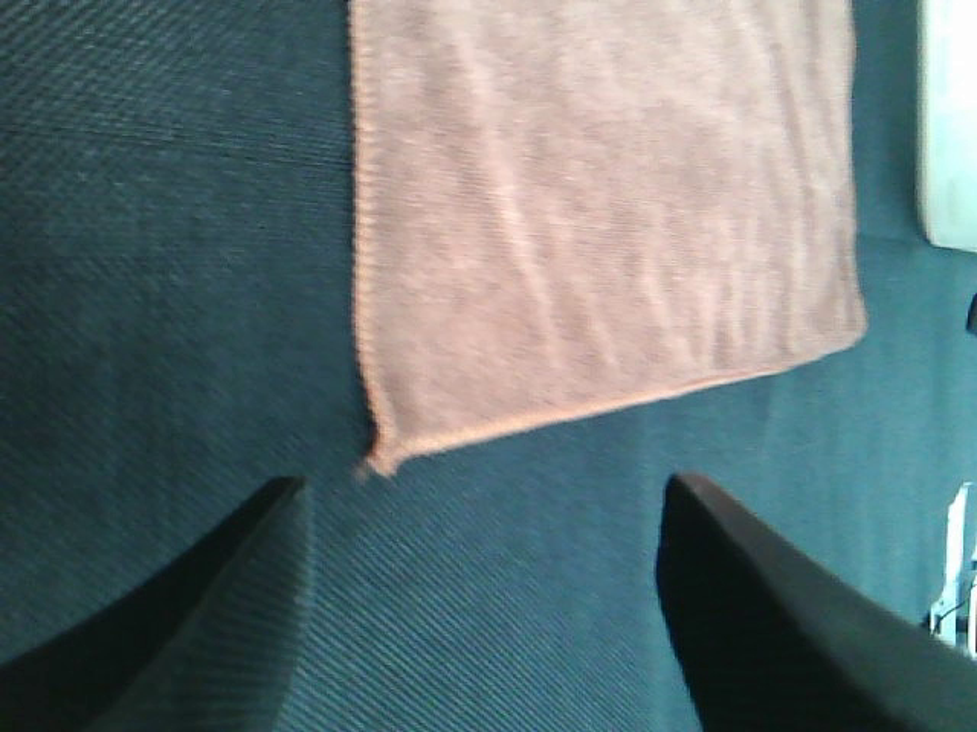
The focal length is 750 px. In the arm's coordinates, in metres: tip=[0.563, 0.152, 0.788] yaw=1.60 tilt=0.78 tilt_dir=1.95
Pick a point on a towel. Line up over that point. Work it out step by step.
Towel: at (597, 212)
Where the gripper would land: (275, 442)
Error right in the image ≈ 0.125 m
Error up in the image ≈ 0.055 m
Image right, in the arm's axes = (cos(yaw), sin(yaw)) = (cos(1.60), sin(1.60)) = (-0.029, 1.000)
Image up, in the arm's axes = (-sin(yaw), cos(yaw)) = (-1.000, -0.029)
Move = error right · image right + error up · image up = 0.125 · (-0.029, 1.000) + 0.055 · (-1.000, -0.029) = (-0.059, 0.123) m
Goal = tip + move = (0.563, 0.152) + (-0.059, 0.123) = (0.504, 0.275) m
Distance to move = √((-0.059)² + 0.123²) = 0.136 m
Lined up to begin with (within 0.02 m)? 0.136 ≥ 0.02, so no
